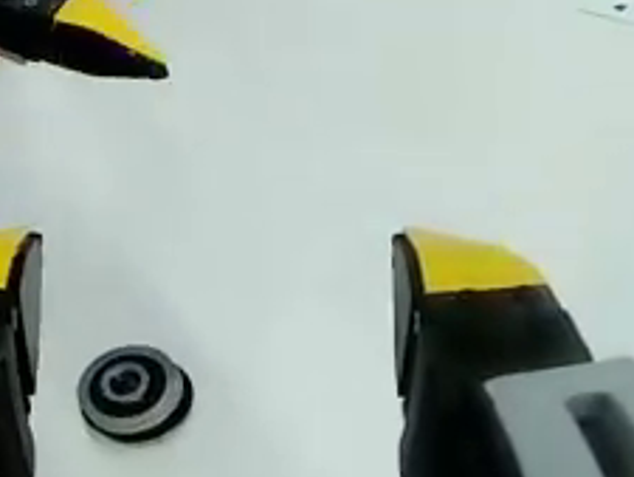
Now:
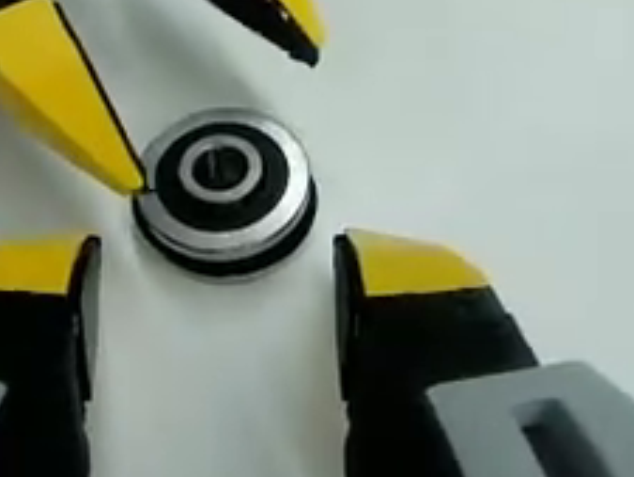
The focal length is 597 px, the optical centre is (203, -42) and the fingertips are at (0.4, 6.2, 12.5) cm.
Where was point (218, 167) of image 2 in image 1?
[124, 382]
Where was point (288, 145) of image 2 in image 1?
[164, 364]
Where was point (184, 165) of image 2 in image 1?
[103, 382]
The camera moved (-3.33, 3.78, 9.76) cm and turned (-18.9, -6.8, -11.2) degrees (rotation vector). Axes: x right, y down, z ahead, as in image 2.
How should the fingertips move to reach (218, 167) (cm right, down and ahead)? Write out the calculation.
Same point in image 1: (124, 382)
Lens distortion: too large to triangulate
Depth by eye ≈ 13.2 cm
Right of the camera ≈ 0.4 cm
Down from the camera ≈ 4.8 cm
From the fingertips = (right, down, depth) - fingertips = (0.4, 4.8, 13.2) - (0.4, 6.2, 12.5) = (0.0, -1.4, 0.7) cm
Between the fingers? maybe
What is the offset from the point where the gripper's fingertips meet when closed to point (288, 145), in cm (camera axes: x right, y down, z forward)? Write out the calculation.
Same point in image 1: (164, 364)
Lens distortion: too large to triangulate
Depth by eye ≈ 13.5 cm
Right of the camera ≈ 2.0 cm
Down from the camera ≈ 4.4 cm
From the fingertips = (right, down, depth) - fingertips = (2.0, 4.4, 13.5) - (0.4, 6.2, 12.5) = (1.6, -1.8, 1.0) cm
Between the fingers? maybe
